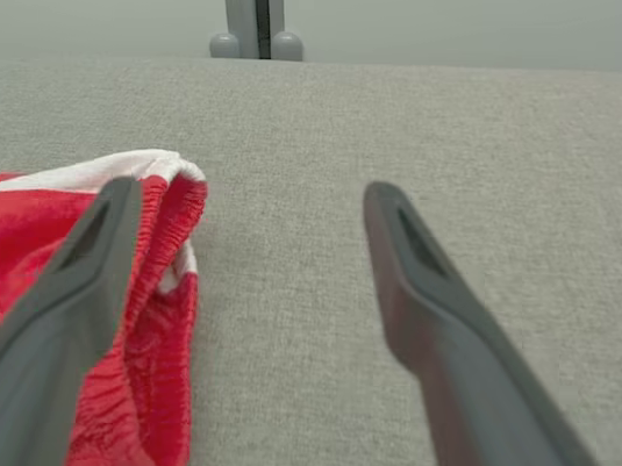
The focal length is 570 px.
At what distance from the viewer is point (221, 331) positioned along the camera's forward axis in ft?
0.727

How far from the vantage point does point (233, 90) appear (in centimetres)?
36.0

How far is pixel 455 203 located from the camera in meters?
0.274

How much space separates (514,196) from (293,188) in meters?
0.105

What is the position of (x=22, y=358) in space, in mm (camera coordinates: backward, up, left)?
(-69, -15, 35)

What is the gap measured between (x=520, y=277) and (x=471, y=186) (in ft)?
0.187

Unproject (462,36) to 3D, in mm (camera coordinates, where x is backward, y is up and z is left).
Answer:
(-653, 228, -174)

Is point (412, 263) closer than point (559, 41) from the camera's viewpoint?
Yes

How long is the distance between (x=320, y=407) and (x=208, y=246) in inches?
3.41

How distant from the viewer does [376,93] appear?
36.2 cm

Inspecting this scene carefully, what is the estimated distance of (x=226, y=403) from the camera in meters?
0.202

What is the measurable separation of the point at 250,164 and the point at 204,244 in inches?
2.38

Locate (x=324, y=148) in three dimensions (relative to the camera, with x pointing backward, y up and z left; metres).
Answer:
(-0.306, 0.046, -0.007)

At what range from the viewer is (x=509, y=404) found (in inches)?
2.73

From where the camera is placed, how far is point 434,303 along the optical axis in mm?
81

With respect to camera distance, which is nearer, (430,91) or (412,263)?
(412,263)

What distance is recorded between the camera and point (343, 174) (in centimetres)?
28.9

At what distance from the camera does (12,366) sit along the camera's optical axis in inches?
2.65

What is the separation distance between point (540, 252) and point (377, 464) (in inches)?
4.67

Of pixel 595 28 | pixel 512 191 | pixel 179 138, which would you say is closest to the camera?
pixel 512 191

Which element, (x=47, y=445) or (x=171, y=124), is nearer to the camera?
(x=47, y=445)

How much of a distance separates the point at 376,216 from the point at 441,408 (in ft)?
0.112

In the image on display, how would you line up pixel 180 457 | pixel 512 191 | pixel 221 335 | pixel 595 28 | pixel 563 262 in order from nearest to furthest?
pixel 180 457 < pixel 221 335 < pixel 563 262 < pixel 512 191 < pixel 595 28
